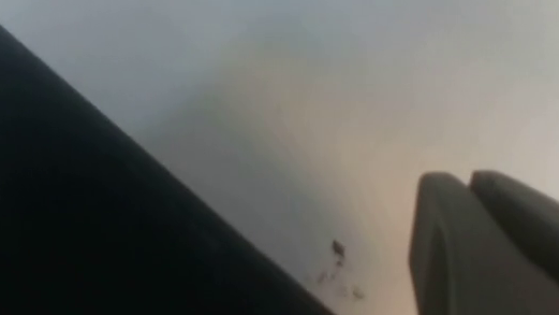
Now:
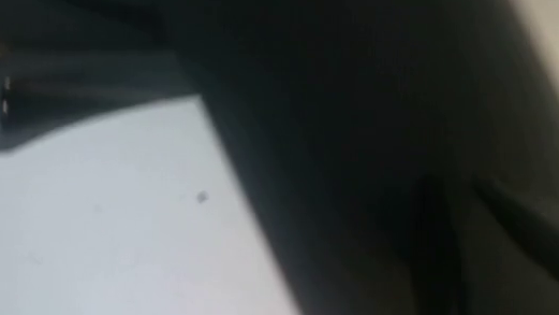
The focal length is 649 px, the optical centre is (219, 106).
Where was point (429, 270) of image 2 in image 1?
on the gripper
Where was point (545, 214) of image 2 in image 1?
on the gripper
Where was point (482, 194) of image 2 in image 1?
on the gripper
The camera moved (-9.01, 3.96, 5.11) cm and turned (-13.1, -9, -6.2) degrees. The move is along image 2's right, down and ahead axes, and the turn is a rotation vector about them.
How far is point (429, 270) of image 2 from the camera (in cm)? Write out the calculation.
Same point in image 1: it moves with the camera, so can't triangulate
Estimated depth ≈ 10.9 cm
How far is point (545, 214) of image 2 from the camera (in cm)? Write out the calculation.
Same point in image 1: it moves with the camera, so can't triangulate
Estimated depth ≈ 9.9 cm
